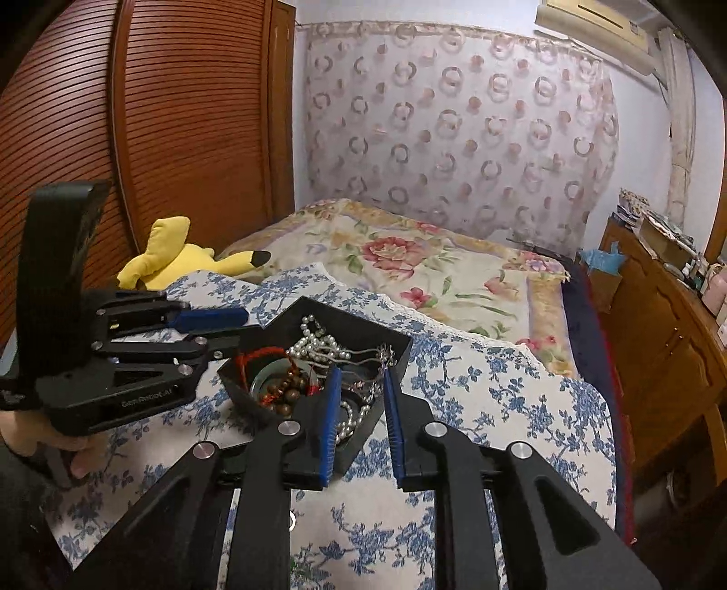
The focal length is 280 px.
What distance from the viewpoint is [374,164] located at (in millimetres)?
1891

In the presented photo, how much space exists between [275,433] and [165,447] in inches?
9.06

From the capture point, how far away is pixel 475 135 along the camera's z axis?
1507mm

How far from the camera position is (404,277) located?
37.85 inches

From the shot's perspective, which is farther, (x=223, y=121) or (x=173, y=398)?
(x=223, y=121)

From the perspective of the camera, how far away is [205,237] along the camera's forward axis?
0.970m

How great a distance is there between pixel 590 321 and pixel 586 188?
47.52 inches

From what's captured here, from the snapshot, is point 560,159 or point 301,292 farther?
point 560,159

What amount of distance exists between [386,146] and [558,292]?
1.516 m

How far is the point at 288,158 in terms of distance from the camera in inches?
76.29

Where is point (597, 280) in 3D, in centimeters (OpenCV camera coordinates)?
(137.1, -14.9, 120.0)

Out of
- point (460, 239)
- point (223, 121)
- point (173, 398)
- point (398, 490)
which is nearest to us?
point (173, 398)

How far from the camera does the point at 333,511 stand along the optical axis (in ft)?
0.577

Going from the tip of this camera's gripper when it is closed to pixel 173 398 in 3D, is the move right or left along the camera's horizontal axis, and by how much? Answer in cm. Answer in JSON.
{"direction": "left", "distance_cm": 8.4}

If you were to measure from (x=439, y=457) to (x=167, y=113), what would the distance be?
42.55 inches

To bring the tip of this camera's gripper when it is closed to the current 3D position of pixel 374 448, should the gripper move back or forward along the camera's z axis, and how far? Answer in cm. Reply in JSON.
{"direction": "forward", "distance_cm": 9.4}

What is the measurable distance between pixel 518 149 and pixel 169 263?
6.490 feet

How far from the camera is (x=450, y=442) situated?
0.232 feet

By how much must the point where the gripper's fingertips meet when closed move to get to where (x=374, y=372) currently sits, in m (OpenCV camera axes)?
(0.011, 0.028, 0.140)

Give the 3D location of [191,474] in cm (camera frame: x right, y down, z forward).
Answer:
(-4.4, 4.4, 5.3)

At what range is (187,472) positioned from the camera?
53 millimetres

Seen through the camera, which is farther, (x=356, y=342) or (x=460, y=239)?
(x=460, y=239)

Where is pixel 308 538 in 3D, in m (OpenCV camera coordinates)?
(-0.041, 0.177, 0.155)

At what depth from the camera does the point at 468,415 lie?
0.248 meters

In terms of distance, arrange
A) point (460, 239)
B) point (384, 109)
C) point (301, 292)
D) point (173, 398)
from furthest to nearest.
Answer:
point (384, 109) > point (460, 239) > point (301, 292) > point (173, 398)

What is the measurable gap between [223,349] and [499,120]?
6.568 feet

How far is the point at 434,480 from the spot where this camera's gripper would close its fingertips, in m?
0.069
